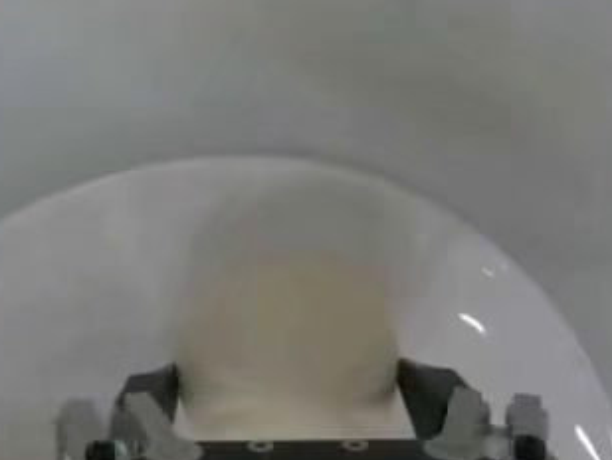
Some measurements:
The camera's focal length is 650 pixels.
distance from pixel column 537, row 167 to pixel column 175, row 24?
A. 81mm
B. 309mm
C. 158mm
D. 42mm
C.
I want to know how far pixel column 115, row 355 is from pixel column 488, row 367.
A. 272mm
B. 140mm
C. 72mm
B.
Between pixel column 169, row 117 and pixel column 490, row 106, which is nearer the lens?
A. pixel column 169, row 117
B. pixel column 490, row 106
A.
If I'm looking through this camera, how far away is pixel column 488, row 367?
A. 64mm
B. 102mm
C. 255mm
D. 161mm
C.
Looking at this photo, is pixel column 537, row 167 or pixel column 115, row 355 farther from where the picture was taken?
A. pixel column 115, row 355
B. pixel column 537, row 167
B.
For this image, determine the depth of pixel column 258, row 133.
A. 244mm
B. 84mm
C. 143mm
A.
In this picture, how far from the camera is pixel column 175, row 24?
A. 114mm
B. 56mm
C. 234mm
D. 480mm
C.
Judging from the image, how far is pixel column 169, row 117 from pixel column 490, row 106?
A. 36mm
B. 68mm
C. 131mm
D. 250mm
C.
